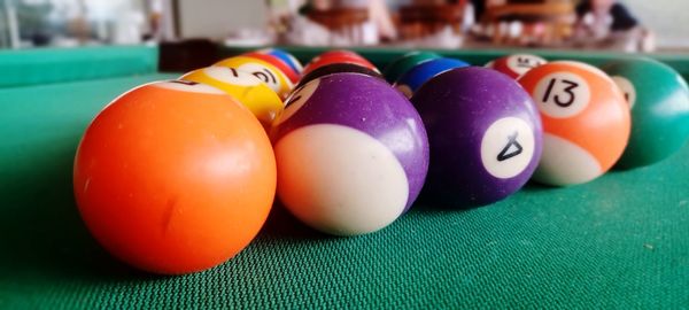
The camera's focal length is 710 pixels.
<question>Of the billiard ball at (175,177) and the orange striped billiard ball at (578,121), which has the smaller depth?</question>
<answer>the billiard ball</answer>
<question>Quick one: depth of the point at (346,183)? A rough figure will do.</question>
<answer>approximately 241 mm</answer>
<question>I'd like to know the distance between the point at (346,183) and the billiard ball at (175,177). A rough figure will do.</question>
<answer>approximately 59 mm</answer>
<question>Give the 3D distance separating the point at (386,193) and the orange striped billiard ball at (578,121). A rough figure will do.</question>
<answer>approximately 109 mm</answer>
<question>Estimate the distance between the camera and the point at (386,193). A rough figure will do.</question>
<answer>approximately 245 mm</answer>
<question>What depth does the camera see the point at (346,85) at? A rough figure will do.</question>
<answer>approximately 258 mm</answer>
<question>I need the actual distance from the point at (477,86) to the point at (346,85), not the on-screen one. A rough figure will do.</question>
<answer>approximately 55 mm</answer>
